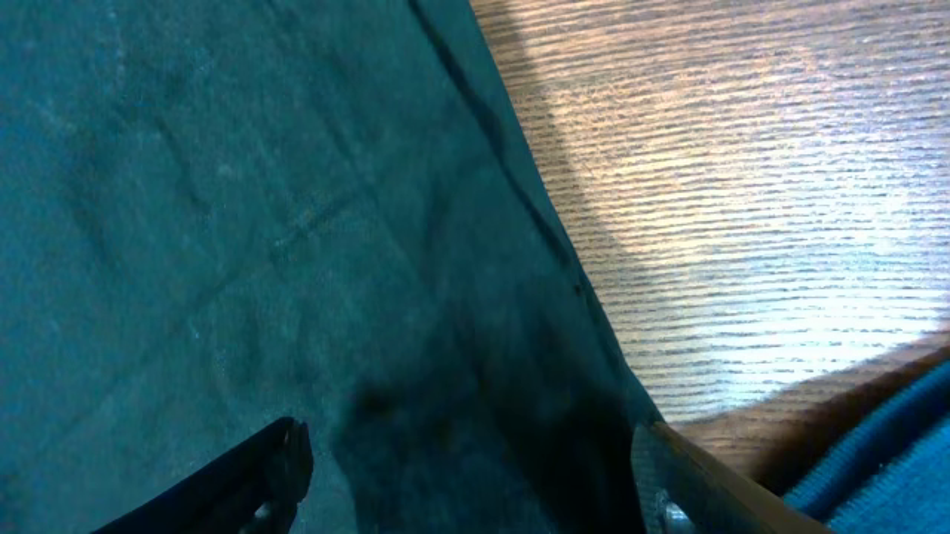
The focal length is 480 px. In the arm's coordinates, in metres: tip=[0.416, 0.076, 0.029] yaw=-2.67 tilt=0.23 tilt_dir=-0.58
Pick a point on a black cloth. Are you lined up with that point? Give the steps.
Black cloth: at (269, 223)
Spot straight below the gripper: (486, 364)
Error right in the image ≈ -0.061 m
Error up in the image ≈ 0.037 m
Image right, in the arm's axes = (cos(yaw), sin(yaw)) = (cos(-2.67), sin(-2.67)) = (-0.891, -0.454)
Image up, in the arm's axes = (-sin(yaw), cos(yaw)) = (0.454, -0.891)
Move = error right * image right + error up * image up = -0.061 * (-0.891, -0.454) + 0.037 * (0.454, -0.891) = (0.071, -0.005) m
Target = tip + move = (0.416, 0.076) + (0.071, -0.005) = (0.487, 0.071) m
Length of the move = sqrt(0.071^2 + (-0.005)^2) = 0.071 m
Lined up (within 0.02 m)? 0.071 >= 0.02, so no
